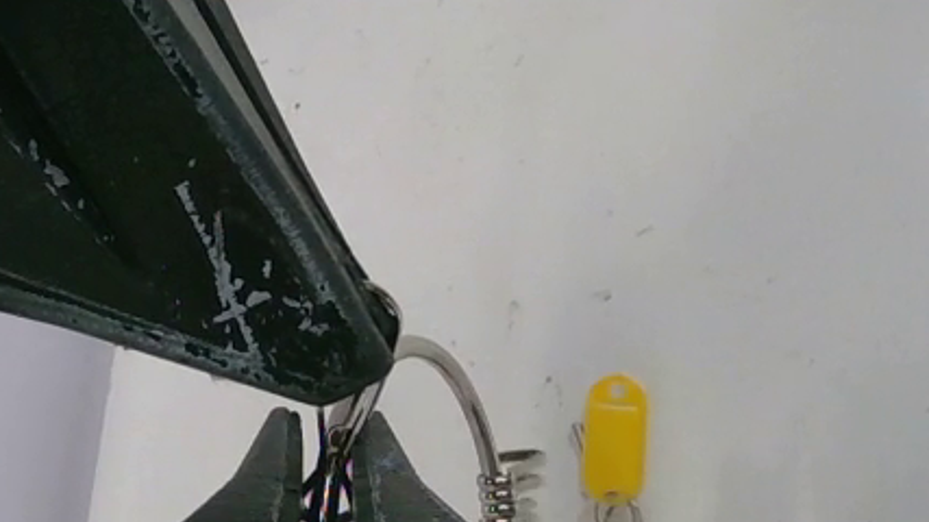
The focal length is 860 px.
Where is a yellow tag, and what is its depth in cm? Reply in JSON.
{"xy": [614, 412], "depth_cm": 32.2}
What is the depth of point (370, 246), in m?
0.487
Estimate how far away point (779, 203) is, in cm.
29.8
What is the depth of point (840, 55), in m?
0.292
